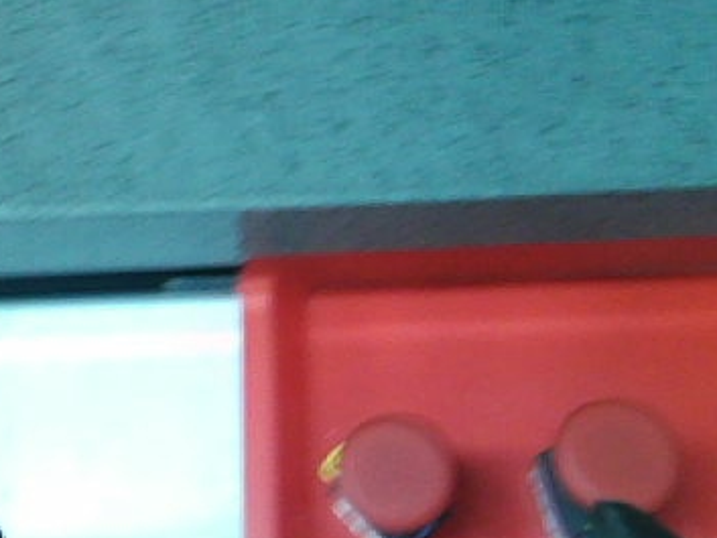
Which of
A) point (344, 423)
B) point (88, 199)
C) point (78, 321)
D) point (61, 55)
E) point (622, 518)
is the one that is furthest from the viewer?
point (78, 321)

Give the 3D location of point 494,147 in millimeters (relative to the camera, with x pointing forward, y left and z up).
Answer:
(341, -45, 40)

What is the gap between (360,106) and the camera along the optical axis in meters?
0.349

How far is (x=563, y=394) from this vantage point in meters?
0.397

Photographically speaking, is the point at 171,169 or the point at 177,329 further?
the point at 177,329

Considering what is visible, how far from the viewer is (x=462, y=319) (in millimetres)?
412

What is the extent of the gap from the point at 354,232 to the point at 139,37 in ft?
0.349

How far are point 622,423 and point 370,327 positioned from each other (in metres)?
0.126

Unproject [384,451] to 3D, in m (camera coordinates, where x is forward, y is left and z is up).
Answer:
(0.312, -0.008, -0.057)

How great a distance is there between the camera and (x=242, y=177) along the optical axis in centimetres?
33.8

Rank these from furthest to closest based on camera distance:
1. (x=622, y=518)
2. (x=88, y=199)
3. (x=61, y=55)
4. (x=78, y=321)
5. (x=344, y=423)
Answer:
(x=78, y=321) → (x=344, y=423) → (x=61, y=55) → (x=88, y=199) → (x=622, y=518)

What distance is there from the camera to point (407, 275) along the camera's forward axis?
0.396 m

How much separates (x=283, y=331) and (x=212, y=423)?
0.050m

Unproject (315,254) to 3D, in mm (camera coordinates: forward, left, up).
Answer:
(374, 16, 5)

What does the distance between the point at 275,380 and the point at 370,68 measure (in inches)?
4.70

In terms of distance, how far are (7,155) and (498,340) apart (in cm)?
20.1

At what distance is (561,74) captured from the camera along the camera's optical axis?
35.2cm

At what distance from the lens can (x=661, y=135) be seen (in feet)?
1.118

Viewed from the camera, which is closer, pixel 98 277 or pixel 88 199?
pixel 88 199

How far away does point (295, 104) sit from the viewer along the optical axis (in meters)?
0.350

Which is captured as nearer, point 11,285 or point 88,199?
point 88,199

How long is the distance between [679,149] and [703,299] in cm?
9.4

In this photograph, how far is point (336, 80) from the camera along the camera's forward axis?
1.162 feet
